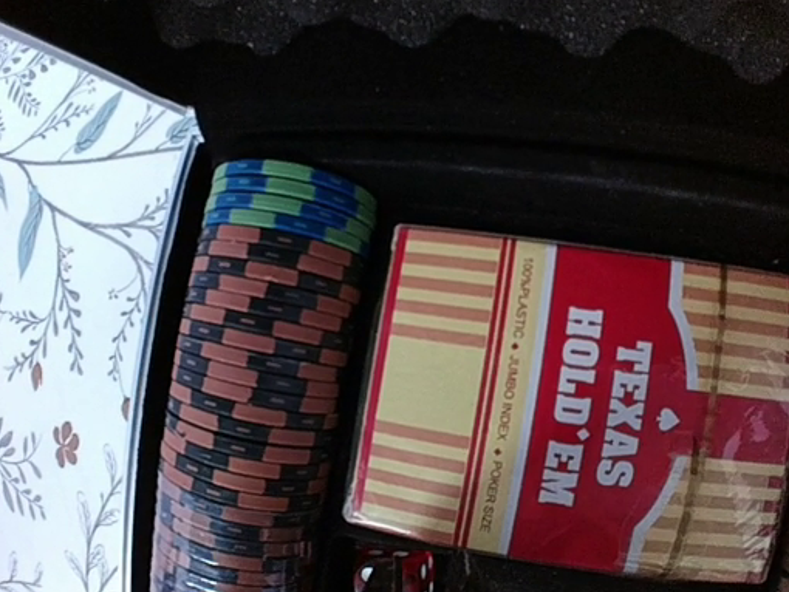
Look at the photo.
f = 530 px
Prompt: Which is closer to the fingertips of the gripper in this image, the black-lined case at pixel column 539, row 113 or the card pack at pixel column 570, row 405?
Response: the card pack

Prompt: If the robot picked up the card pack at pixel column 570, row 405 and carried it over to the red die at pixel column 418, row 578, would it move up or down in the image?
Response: down

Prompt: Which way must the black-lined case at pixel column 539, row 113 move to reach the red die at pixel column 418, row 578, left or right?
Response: left

